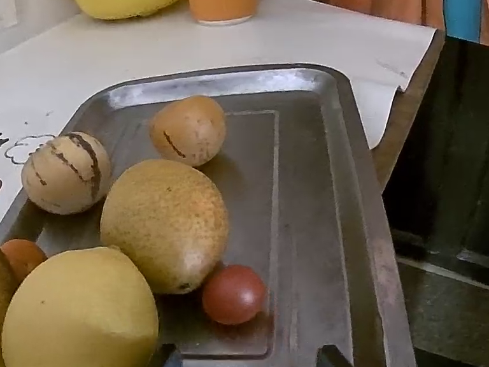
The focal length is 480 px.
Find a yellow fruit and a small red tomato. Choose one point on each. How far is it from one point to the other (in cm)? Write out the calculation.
Yellow fruit: pixel (82, 315), depth ≈ 14.3 cm
Small red tomato: pixel (234, 292), depth ≈ 18.6 cm
Difference in the image plane ≈ 4.7 cm
Depth difference = 18.6 - 14.3 = 4.3 cm
Total distance = √(difference in the image plane² + depth difference²) = √(4.7² + 4.3²) = 6.4 cm
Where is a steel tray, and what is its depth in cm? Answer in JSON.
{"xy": [294, 178], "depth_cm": 27.1}
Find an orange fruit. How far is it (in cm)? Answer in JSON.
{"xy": [25, 255], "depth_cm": 21.2}
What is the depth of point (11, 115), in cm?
38.3
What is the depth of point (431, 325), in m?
0.949
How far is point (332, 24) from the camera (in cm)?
49.6
